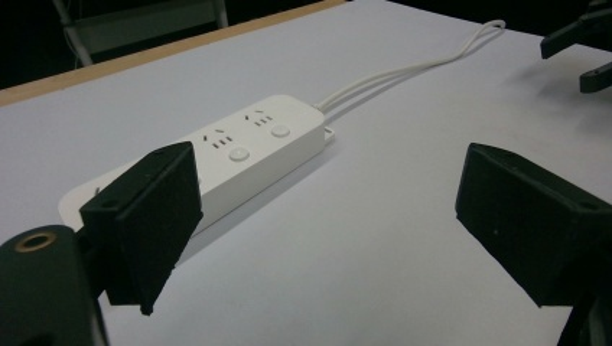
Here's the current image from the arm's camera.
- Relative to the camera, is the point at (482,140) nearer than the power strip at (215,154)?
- no
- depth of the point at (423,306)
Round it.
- 18cm
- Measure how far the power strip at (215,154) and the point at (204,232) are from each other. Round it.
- 6cm
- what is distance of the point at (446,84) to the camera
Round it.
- 39cm
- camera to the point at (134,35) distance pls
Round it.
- 158cm
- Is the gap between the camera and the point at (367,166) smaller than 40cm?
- yes
